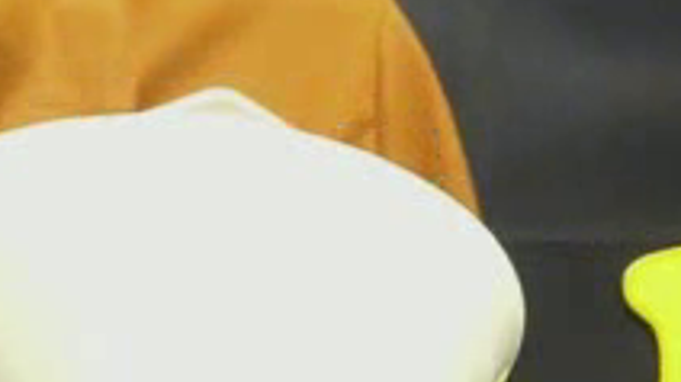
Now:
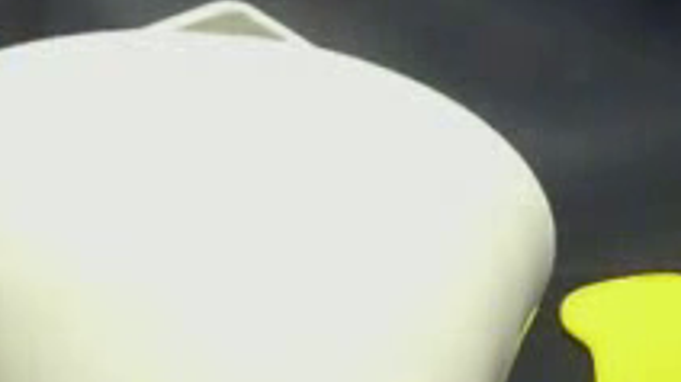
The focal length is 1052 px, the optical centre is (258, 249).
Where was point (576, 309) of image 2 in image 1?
[639, 287]
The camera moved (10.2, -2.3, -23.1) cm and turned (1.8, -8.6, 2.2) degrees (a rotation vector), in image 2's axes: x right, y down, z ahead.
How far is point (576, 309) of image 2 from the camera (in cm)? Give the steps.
In image 1: (639, 287)
Lens distortion: too large to triangulate
Depth ≈ 92.6 cm
